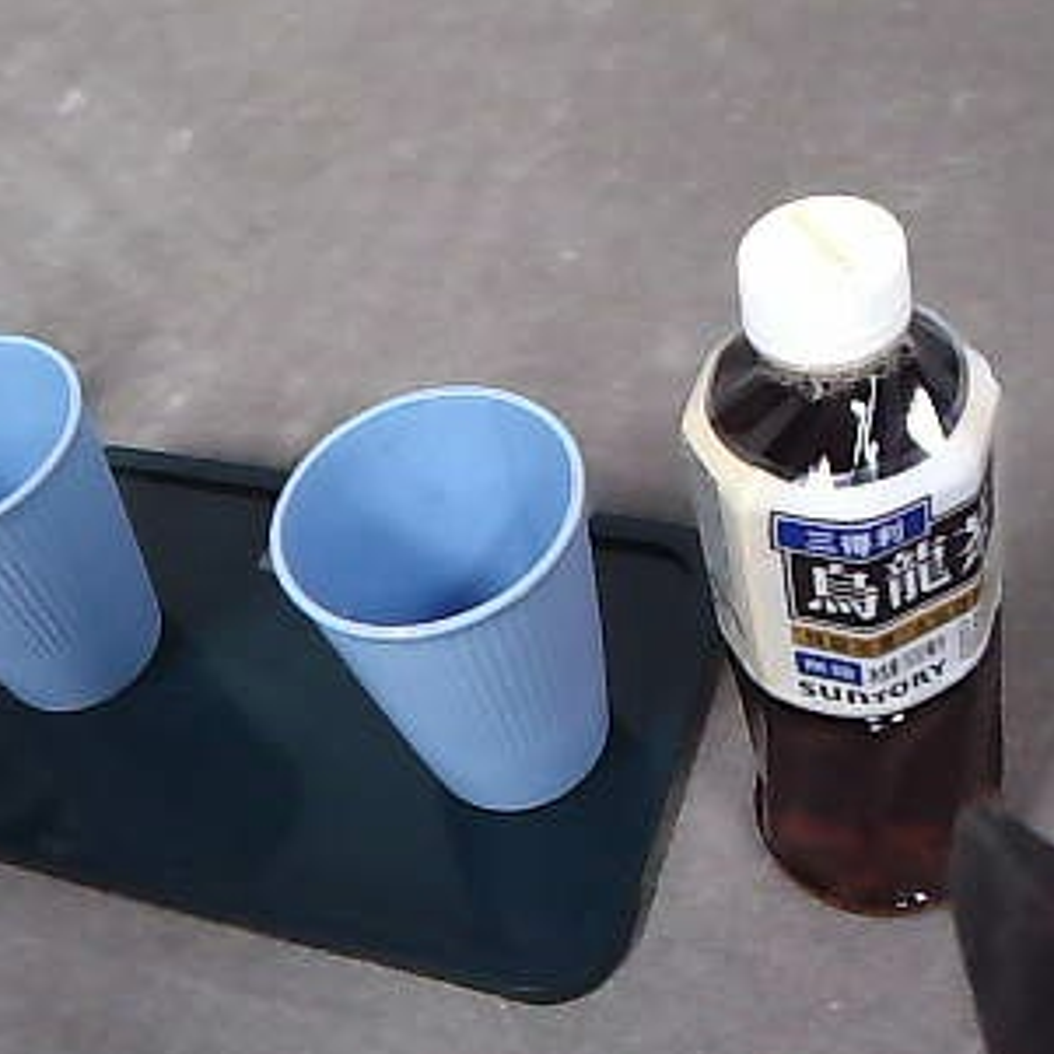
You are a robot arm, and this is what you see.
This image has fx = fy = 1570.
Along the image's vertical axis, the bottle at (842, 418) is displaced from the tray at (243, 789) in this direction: up.
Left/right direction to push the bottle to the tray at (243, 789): left.
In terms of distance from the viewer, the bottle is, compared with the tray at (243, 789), closer.
